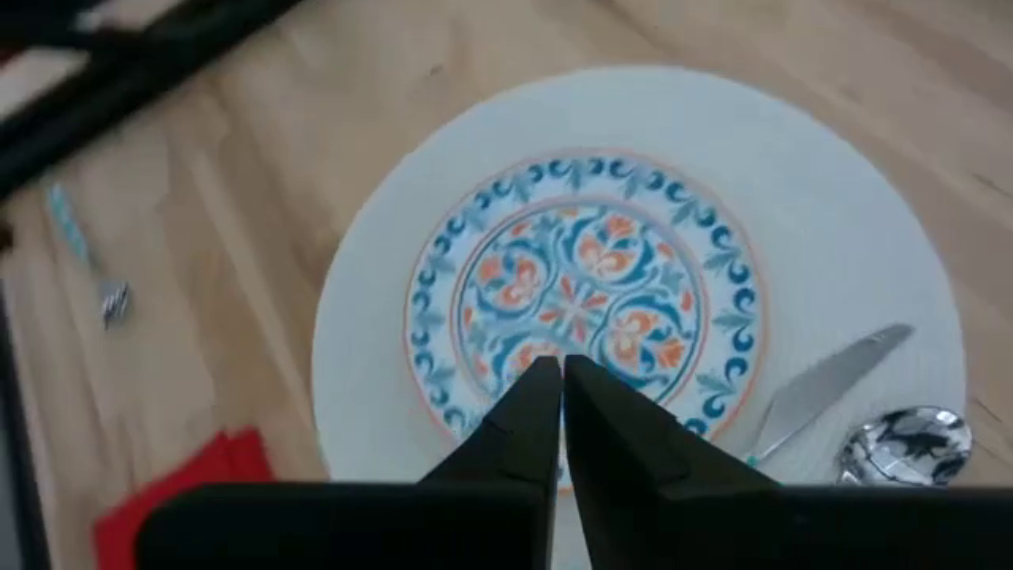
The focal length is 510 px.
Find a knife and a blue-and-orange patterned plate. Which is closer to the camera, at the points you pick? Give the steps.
Knife: pixel (820, 385), depth ≈ 26.3 cm
Blue-and-orange patterned plate: pixel (586, 260), depth ≈ 31.3 cm
Comparison: 26.3 < 31.3
Answer: knife
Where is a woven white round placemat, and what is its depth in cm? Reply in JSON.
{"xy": [849, 263], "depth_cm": 28.5}
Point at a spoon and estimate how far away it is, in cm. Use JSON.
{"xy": [906, 450], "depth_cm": 23.6}
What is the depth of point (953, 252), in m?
0.277
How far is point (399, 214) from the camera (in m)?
0.362
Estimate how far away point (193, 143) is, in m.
0.442
